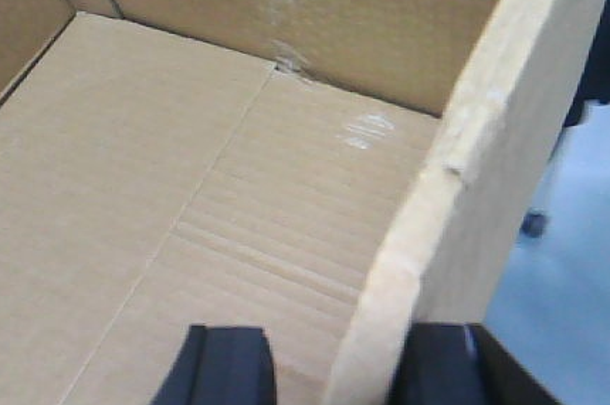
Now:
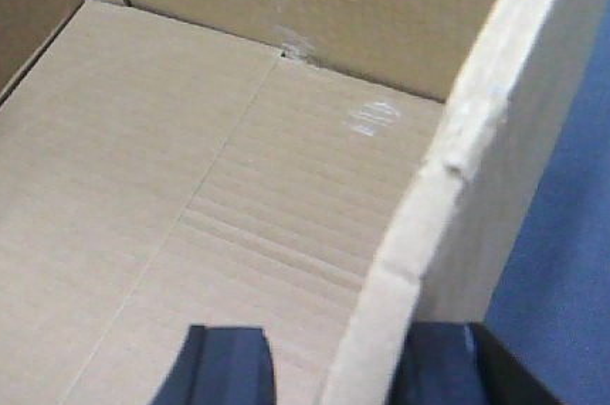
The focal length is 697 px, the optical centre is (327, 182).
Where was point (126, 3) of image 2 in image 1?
[119, 16]
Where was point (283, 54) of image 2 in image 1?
[276, 67]
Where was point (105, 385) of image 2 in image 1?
[96, 398]
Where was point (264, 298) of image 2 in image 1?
[258, 308]
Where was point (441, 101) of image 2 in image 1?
[434, 113]
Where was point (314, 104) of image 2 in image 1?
[308, 115]
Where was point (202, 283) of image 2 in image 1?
[195, 294]
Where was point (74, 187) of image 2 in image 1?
[66, 197]
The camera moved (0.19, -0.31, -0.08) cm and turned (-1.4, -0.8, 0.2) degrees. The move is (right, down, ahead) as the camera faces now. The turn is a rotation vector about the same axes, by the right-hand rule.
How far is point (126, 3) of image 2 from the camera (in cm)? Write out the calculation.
Match in image 1: (119, 16)
Lens distortion: small
With the camera's turn undone = (119, 16) rotated by (1.4, 0.8, -0.2) degrees = (128, -1)
Disparity in y = -1 - 3 = -4 px, too small to triangulate
Depth ≈ 41.3 cm
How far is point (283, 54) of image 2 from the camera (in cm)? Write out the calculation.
Match in image 1: (276, 67)
Lens distortion: small
With the camera's turn undone = (276, 67) rotated by (1.4, 0.8, -0.2) degrees = (285, 50)
Disparity in y = 50 - 54 = -4 px, too small to triangulate
Depth ≈ 38.4 cm
